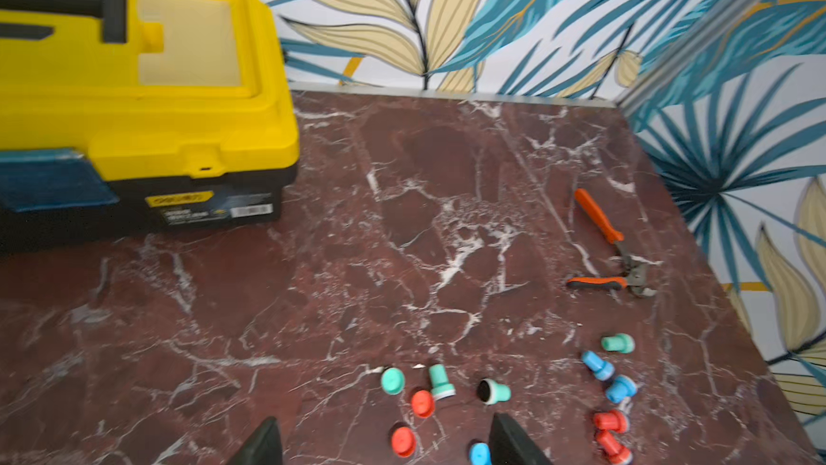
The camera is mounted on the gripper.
Relative to where the hand is now, is the yellow toolbox at (x=114, y=121) left or right?
A. right
B. left

B

Relative to where the hand is now, is the blue cap at (x=477, y=455) left or right?
A. left
B. right

B

I want to point straight at the blue cap at (x=477, y=455). In my camera view, up or down?
A. up
B. down

B

Project the fingertip-to-yellow toolbox at (x=114, y=121) vector onto the approach axis: how long is it?
A. 167 mm
B. 96 mm

A

Along the gripper's own up/down axis, how far is the yellow toolbox at (x=114, y=121) from the gripper's pointing line?
A. down 62 mm
B. up 62 mm

B

